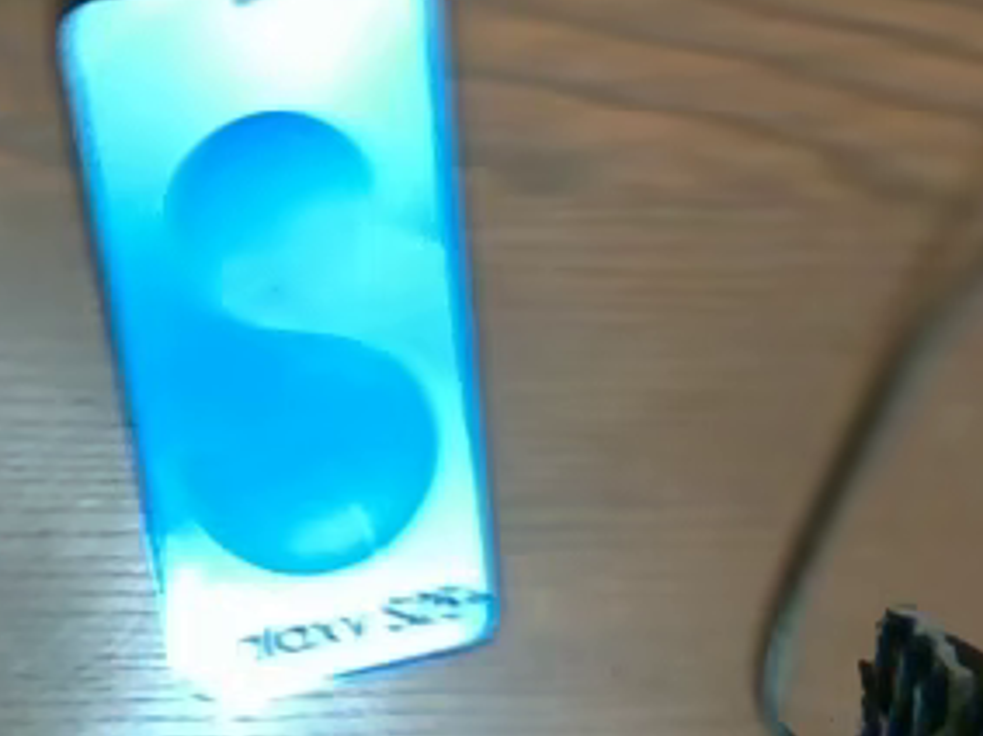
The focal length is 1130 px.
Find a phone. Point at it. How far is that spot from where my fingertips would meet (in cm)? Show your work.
Where the fingertips would meet: pixel (331, 692), depth ≈ 9.5 cm
Phone: pixel (251, 46), depth ≈ 22.0 cm
Ahead = object depth - fingertip depth = 22.0 - 9.5 = 12.5 cm
Right of the fingertips ≈ -1.7 cm
Down from the fingertips ≈ -8.2 cm
Total distance = √(ahead² + right² + down²) = √(12.5² + (-1.7)² + (-8.2)²) = 15.0 cm
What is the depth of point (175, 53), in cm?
21.7
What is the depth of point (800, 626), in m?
0.291
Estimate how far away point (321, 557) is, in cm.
24.9
